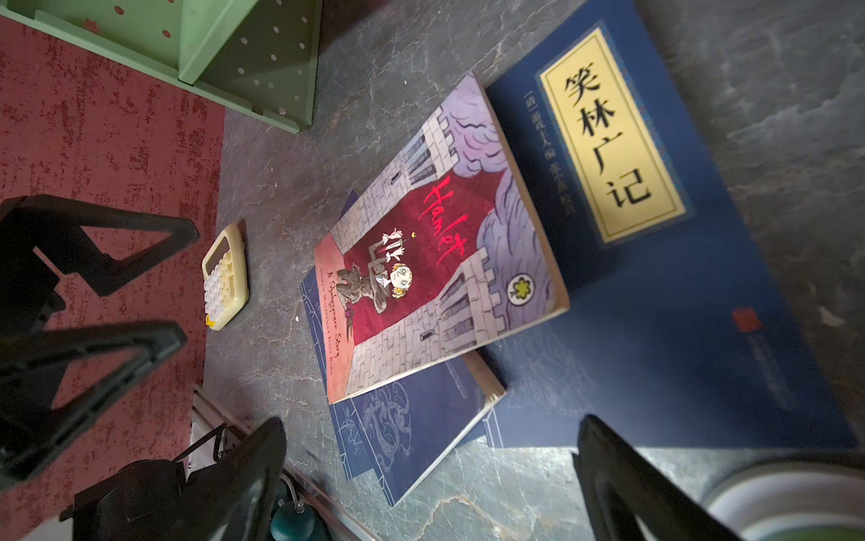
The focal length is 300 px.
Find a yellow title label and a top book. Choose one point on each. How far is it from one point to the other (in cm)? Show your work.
Yellow title label: pixel (626, 181), depth: about 13.4 cm
Top book: pixel (437, 269), depth: about 17.0 cm
Gap in the image plane: about 9.0 cm
Depth gap = 17.0 - 13.4 = 3.6 cm
Straight-line distance = sqrt(gap in the image plane^2 + depth gap^2) = sqrt(9.0^2 + 3.6^2) = 9.7 cm
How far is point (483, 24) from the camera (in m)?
0.21
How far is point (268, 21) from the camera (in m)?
0.33
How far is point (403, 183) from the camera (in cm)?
20.1
